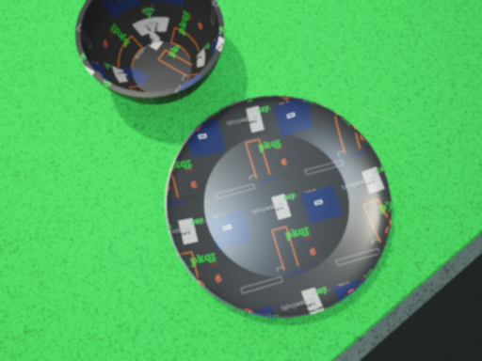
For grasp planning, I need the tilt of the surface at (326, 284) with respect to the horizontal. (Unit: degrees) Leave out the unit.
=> 20
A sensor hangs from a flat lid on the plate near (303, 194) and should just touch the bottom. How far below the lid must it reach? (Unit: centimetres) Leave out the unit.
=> 1.1
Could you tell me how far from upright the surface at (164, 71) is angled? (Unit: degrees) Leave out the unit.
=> 90
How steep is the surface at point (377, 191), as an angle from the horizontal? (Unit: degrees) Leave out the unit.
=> 26
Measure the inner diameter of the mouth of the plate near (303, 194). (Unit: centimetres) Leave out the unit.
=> 14.9
